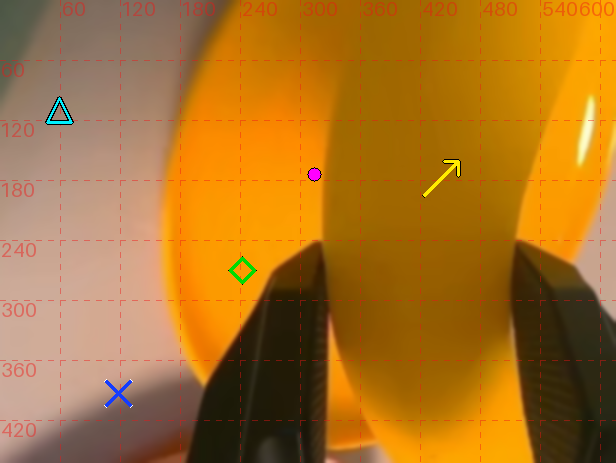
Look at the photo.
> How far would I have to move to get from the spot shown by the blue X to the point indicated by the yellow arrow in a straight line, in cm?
13.2 centimetres
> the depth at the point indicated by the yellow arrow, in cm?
10.5 centimetres
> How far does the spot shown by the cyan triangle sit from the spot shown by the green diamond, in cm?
7.0 centimetres
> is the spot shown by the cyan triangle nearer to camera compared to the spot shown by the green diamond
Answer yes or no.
yes
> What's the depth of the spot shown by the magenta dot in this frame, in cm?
19.3 centimetres
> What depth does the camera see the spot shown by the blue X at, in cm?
19.3 centimetres
